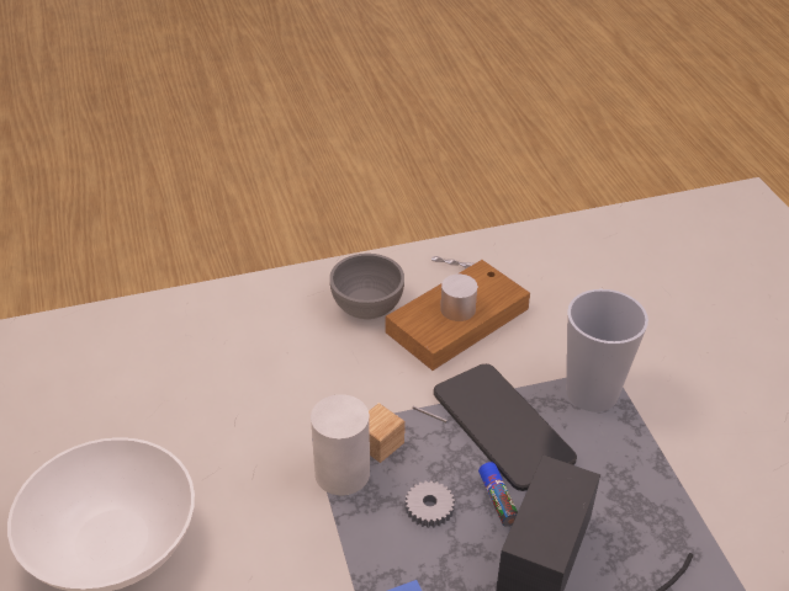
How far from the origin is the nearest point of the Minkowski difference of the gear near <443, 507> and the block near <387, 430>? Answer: 48 millimeters
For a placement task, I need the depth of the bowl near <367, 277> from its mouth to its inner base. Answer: 39 millimeters
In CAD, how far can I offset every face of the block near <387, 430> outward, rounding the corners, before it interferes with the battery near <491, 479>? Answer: 83 millimeters
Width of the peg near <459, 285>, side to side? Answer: 40 millimeters
